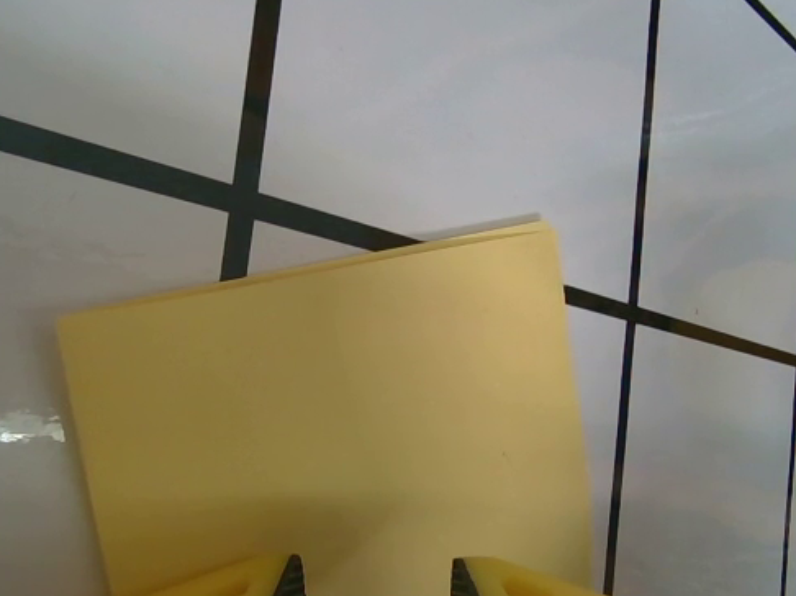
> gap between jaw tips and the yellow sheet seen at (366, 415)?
Estimated at 26 mm.
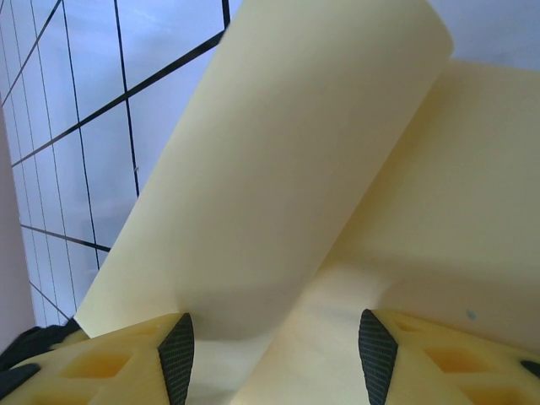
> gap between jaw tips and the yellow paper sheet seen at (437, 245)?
Estimated at 48 mm.
